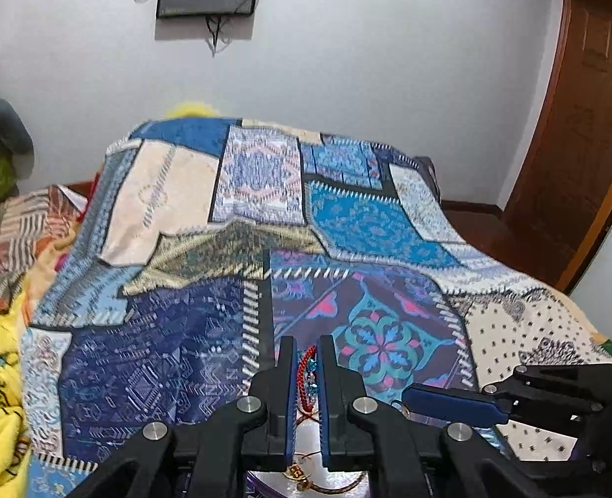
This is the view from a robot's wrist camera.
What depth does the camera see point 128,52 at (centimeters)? 92.9 centimeters
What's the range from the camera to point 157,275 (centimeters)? 31.5 centimeters
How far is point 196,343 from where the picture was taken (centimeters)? 21.9 centimeters
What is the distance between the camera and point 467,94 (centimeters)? 140.6 centimeters
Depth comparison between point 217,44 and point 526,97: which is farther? Point 526,97
